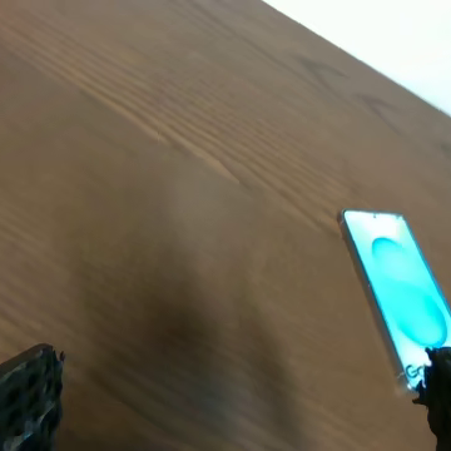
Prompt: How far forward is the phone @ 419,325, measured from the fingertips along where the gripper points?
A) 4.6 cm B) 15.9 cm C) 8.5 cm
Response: B

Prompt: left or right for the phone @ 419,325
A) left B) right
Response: B

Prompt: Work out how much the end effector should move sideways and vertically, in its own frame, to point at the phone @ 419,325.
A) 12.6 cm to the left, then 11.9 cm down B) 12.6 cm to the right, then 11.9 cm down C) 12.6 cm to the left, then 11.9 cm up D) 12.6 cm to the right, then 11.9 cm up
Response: B

